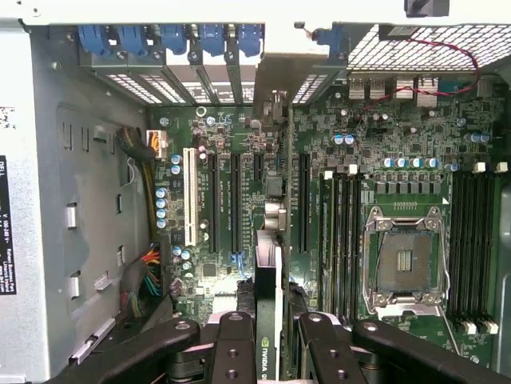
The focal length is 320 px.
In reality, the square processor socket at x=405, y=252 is 1.9 inches wide.
